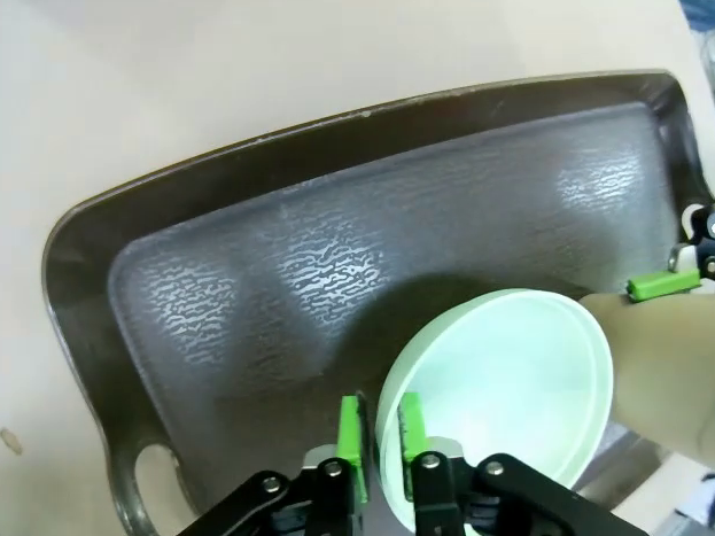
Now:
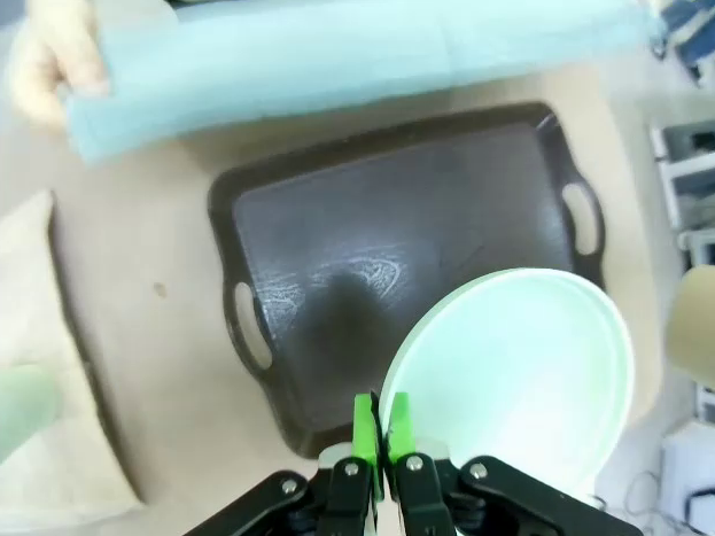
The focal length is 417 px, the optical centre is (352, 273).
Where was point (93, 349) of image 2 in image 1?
out of view
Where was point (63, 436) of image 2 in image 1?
out of view
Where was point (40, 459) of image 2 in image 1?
out of view
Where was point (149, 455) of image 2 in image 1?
out of view
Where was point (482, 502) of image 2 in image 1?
on the gripper
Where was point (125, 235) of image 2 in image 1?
out of view
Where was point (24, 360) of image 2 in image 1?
out of view
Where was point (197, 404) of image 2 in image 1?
out of view
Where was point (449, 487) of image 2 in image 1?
on the gripper
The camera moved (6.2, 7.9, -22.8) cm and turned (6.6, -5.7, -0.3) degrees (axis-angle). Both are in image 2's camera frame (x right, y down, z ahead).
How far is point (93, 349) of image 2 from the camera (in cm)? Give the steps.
Same point in image 1: out of view, so can't triangulate
Depth: about 34.9 cm
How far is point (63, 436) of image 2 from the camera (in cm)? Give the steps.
Same point in image 1: out of view, so can't triangulate
Depth: about 33.3 cm
